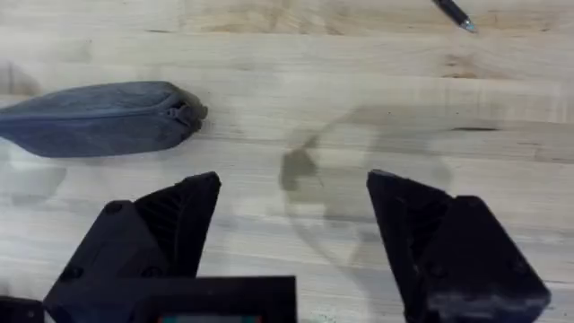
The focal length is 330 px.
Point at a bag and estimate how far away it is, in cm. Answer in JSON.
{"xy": [134, 117], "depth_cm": 35.0}
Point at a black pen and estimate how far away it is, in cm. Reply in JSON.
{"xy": [461, 18], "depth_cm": 36.8}
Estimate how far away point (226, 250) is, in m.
0.43
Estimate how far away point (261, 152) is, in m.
0.41
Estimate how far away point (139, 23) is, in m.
0.42
